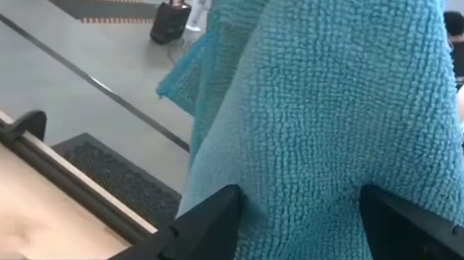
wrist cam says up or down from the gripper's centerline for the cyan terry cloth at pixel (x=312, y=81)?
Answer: Up.
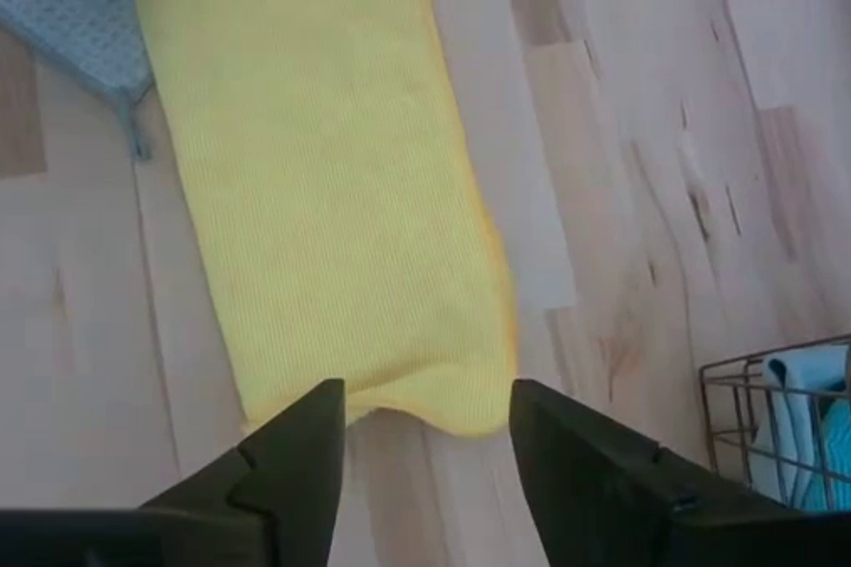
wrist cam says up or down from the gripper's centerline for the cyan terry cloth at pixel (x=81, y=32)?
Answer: Up.
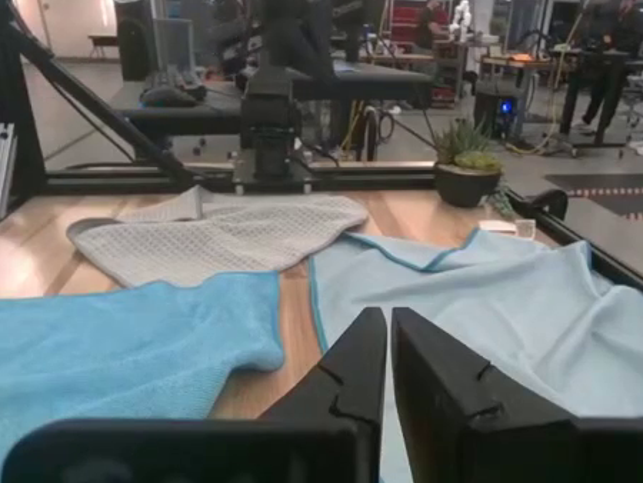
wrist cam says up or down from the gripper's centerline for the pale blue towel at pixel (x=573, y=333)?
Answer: Down.
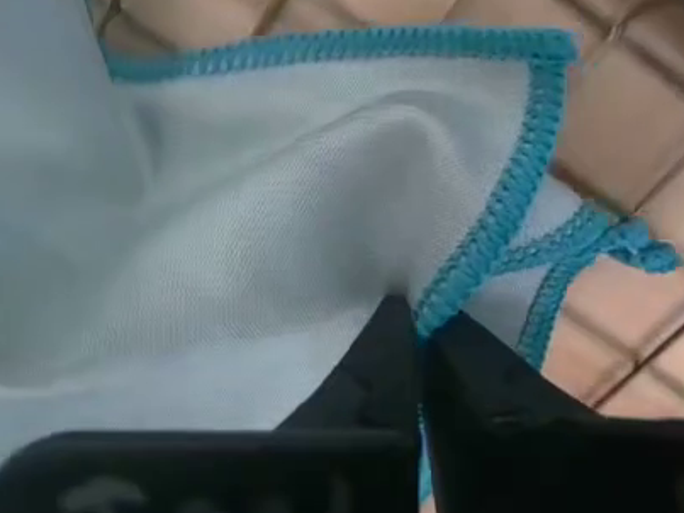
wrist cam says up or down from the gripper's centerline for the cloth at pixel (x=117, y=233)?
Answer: Up.
